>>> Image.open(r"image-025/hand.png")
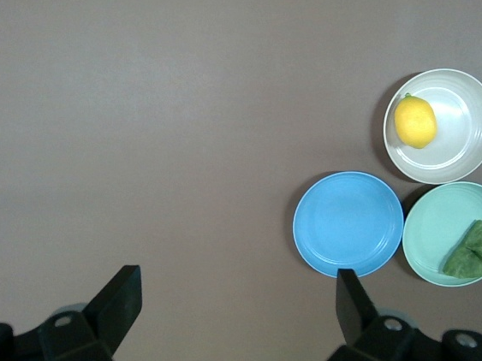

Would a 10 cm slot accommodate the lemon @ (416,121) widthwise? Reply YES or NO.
YES
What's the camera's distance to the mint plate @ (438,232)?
Relative to the camera, the mint plate @ (438,232) sits at a depth of 61.0 cm.
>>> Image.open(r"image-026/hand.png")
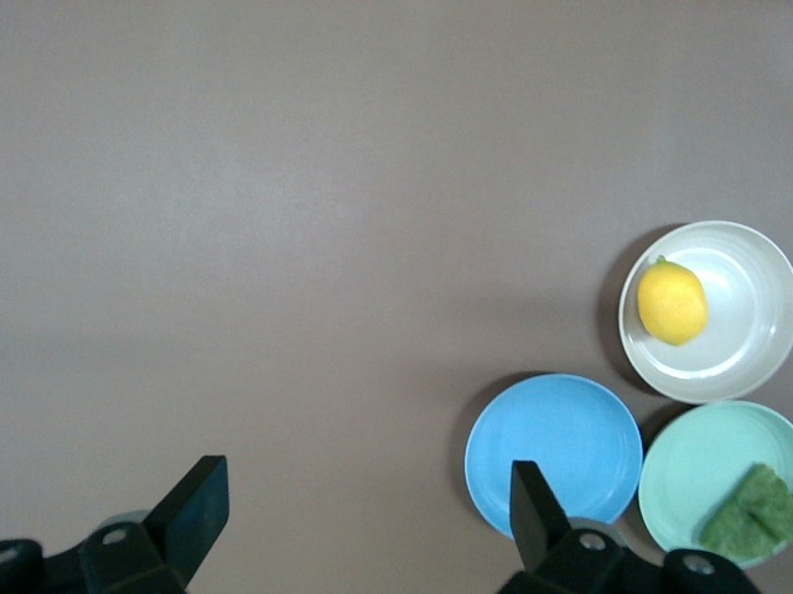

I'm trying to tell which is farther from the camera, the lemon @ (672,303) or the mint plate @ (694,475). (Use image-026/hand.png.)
Measured from the camera, the farther of the lemon @ (672,303) and the mint plate @ (694,475) is the mint plate.
